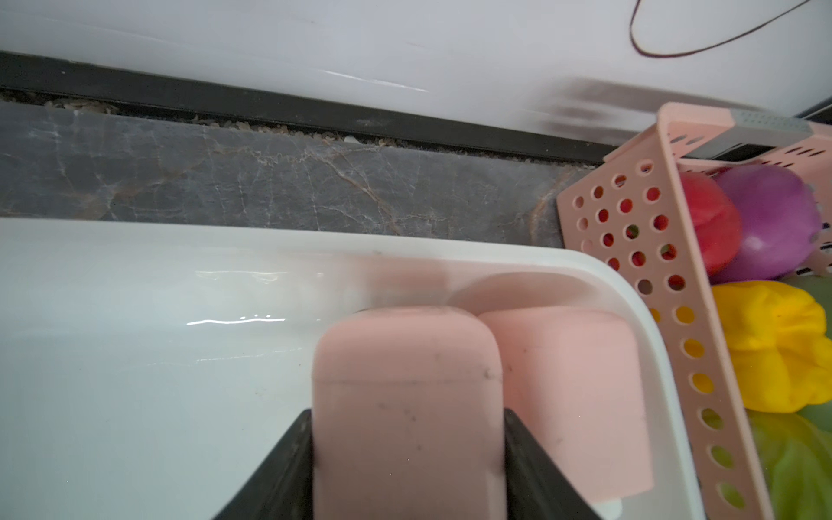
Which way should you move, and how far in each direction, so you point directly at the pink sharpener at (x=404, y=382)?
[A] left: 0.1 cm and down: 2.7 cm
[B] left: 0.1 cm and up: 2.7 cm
B
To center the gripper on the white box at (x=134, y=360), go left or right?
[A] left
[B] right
A
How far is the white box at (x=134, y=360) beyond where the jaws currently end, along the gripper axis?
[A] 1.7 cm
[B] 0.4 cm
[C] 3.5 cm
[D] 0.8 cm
C
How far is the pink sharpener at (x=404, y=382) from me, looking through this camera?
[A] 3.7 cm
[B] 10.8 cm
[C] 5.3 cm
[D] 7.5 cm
D
